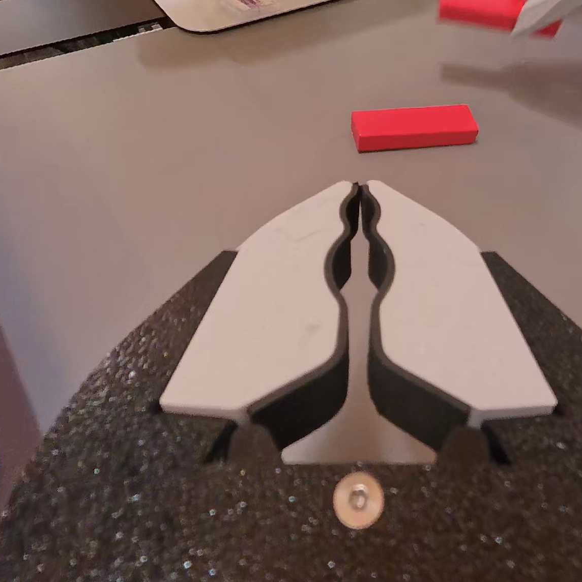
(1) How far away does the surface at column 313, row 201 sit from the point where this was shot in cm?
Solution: Looking through the camera, the surface at column 313, row 201 is about 11.1 cm away.
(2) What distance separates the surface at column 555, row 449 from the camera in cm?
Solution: The distance from the camera to the surface at column 555, row 449 is 5.7 cm.
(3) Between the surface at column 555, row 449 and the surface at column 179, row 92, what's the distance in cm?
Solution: The surface at column 179, row 92 lies at a distance from the surface at column 555, row 449 of about 34.0 cm.
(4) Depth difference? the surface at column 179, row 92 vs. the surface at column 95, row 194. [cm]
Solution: Measured from the camera, the surface at column 179, row 92 sits behind the surface at column 95, row 194 by 4.4 cm.
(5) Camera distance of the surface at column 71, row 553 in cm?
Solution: The surface at column 71, row 553 is at a depth of 5.6 cm.
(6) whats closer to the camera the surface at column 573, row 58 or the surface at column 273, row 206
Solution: Checking the surface at column 573, row 58 against the surface at column 273, row 206, the one with less depth is the surface at column 273, row 206.
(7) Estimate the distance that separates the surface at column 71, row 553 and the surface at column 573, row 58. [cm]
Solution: Taking depth into account, the surface at column 71, row 553 and the surface at column 573, row 58 are 47.0 cm apart.
